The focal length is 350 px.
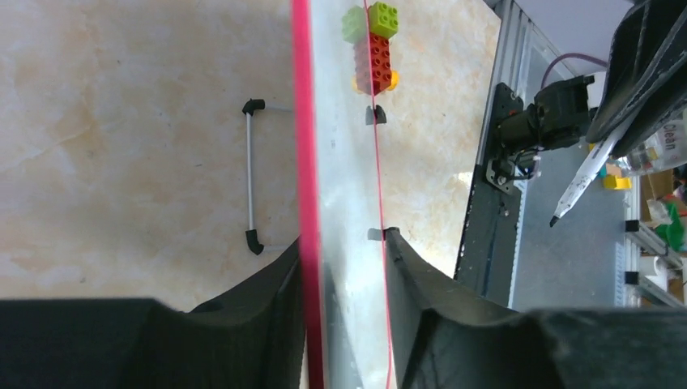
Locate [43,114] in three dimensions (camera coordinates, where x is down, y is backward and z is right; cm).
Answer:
(-6.3, -27.3, -24.1)

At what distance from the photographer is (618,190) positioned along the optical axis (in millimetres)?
822

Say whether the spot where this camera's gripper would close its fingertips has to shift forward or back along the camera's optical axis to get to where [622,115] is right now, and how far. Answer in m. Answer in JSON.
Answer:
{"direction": "forward", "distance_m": 0.046}

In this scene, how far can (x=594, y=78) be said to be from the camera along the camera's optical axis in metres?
0.458

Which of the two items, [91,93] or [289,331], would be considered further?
[91,93]

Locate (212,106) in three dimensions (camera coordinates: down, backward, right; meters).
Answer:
(-0.087, -0.346, -0.136)

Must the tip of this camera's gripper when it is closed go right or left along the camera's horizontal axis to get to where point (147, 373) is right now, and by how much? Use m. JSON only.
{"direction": "left", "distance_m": 0.020}

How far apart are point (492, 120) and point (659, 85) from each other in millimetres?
423

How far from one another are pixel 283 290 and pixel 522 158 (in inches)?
24.64

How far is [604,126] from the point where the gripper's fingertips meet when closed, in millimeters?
169

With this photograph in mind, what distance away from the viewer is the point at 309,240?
11.7 centimetres

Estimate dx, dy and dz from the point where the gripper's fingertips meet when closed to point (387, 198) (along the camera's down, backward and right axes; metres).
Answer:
(-0.014, -0.299, 0.049)

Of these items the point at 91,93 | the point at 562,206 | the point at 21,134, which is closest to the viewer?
the point at 562,206

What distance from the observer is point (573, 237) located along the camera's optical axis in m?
0.677

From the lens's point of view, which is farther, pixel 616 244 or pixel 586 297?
pixel 616 244

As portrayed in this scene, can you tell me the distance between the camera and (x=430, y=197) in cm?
49.1

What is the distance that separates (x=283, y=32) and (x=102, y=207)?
0.868ft

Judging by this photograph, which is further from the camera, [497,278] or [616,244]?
[616,244]

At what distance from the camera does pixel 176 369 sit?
1.56 inches

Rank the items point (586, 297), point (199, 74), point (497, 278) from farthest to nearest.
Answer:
point (586, 297)
point (497, 278)
point (199, 74)

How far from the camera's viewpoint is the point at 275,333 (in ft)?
0.247

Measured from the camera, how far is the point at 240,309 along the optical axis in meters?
0.068

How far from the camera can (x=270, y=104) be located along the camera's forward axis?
38.0 cm

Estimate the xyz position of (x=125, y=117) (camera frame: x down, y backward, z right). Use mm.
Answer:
(-68, -304, -196)

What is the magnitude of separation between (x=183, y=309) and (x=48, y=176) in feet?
0.490

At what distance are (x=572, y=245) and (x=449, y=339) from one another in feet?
2.443

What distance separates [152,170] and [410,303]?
29.5cm
